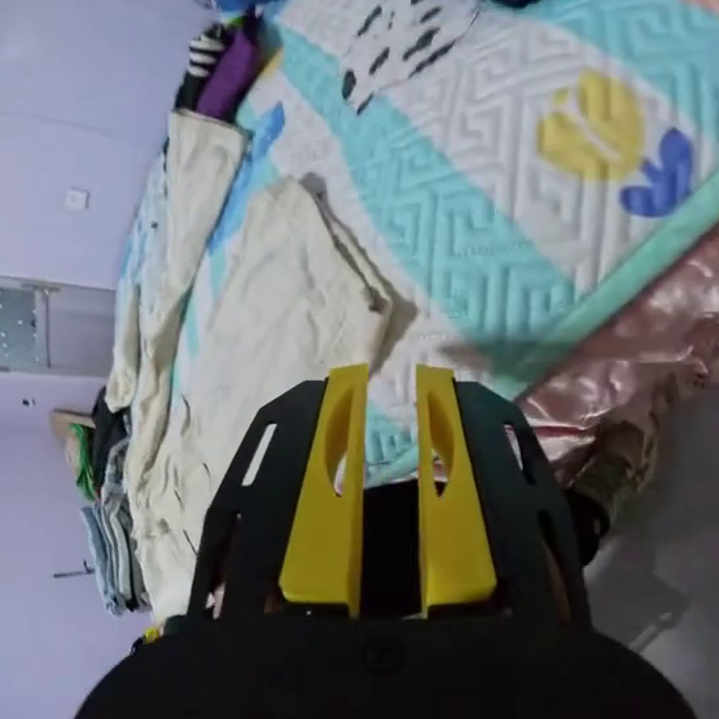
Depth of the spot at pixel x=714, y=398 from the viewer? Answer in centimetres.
43.2
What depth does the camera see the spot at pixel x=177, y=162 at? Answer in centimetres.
59.3
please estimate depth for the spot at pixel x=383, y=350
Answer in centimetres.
23.3
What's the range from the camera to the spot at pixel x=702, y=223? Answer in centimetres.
11.6
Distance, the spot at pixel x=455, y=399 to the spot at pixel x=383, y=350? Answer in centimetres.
13.4
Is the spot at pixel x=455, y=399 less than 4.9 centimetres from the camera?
Nope
